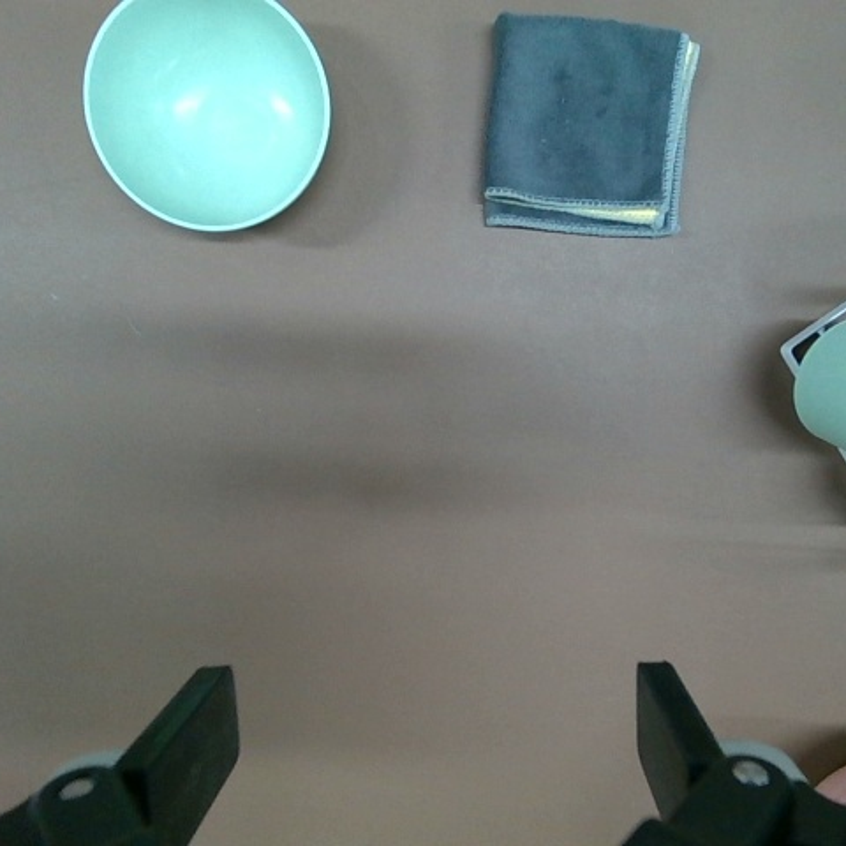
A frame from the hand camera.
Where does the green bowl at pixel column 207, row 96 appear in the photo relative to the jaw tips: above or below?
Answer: above
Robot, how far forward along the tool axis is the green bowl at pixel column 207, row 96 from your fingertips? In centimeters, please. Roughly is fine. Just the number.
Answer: 28
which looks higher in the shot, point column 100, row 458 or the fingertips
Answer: point column 100, row 458
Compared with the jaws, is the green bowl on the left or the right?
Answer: left
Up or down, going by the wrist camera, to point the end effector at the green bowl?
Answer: up
